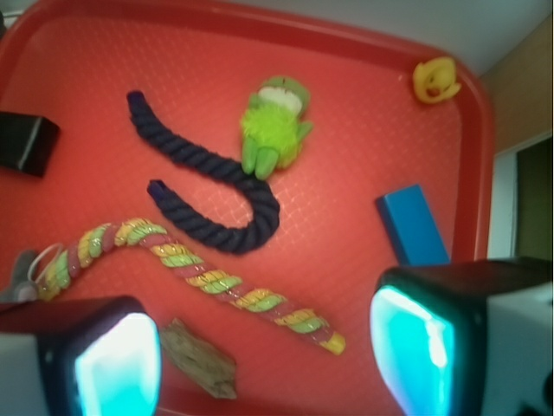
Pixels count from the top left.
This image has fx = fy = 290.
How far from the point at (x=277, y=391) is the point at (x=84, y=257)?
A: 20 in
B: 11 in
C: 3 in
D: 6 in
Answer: D
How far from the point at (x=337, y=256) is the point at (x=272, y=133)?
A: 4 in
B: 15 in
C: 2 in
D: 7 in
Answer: A
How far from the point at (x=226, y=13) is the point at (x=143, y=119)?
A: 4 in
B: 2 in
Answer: A
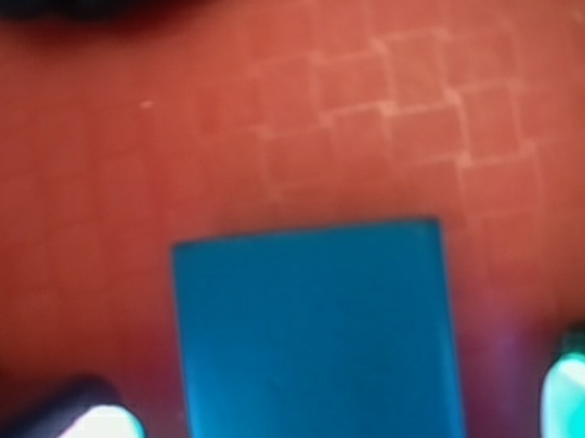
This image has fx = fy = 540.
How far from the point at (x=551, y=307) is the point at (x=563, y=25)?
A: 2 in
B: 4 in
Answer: A
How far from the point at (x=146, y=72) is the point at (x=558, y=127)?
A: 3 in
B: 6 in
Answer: A
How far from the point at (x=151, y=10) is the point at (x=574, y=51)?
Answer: 3 in
